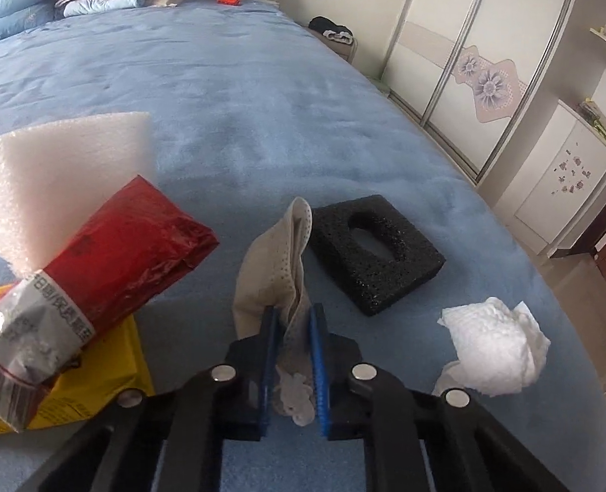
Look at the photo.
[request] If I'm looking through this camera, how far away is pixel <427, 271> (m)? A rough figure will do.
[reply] approx. 0.16 meters
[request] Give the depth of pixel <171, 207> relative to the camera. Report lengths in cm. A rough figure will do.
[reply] approx. 10 centimeters
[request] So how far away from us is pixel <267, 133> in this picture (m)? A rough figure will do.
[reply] approx. 0.26 meters
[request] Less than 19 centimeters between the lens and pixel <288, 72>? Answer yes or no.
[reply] no
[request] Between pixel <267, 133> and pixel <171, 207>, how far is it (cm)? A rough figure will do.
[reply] approx. 18 centimeters
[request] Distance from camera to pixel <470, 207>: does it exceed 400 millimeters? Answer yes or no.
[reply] no
